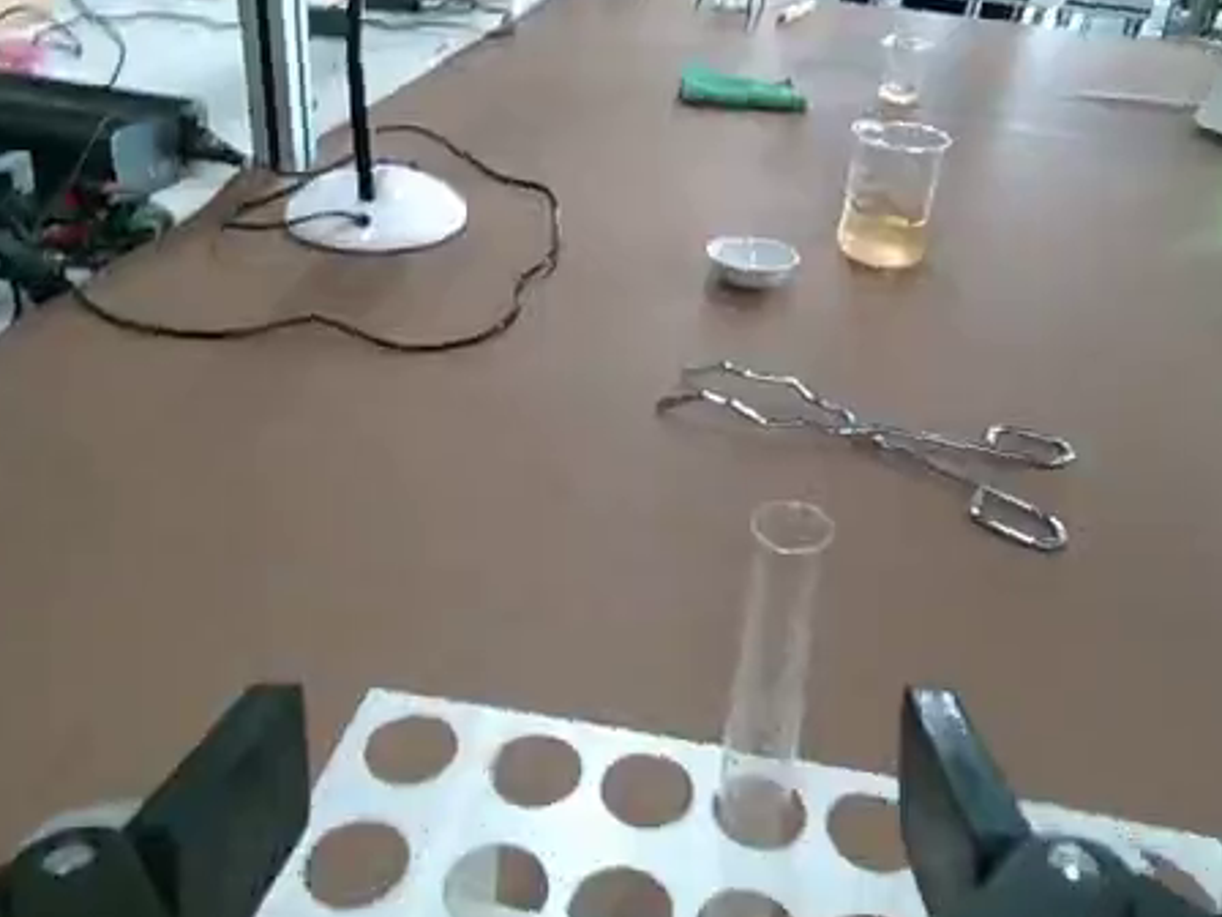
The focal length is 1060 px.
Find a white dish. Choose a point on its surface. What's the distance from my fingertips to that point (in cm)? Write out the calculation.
Where the fingertips would meet: at (608, 705), depth ~ 15.6 cm
White dish: at (748, 263), depth ~ 76.6 cm
Forward = object depth - fingertip depth = 76.6 - 15.6 = 61.0 cm
Right of the fingertips ~ 6.9 cm
Down from the fingertips ~ -12.2 cm
Distance = sqrt(forward**2 + right**2 + down**2) = sqrt(61.0**2 + 6.9**2 + (-12.2)**2) = 62.6 cm
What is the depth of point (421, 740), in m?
0.299
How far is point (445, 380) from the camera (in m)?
0.623
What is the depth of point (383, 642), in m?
0.431
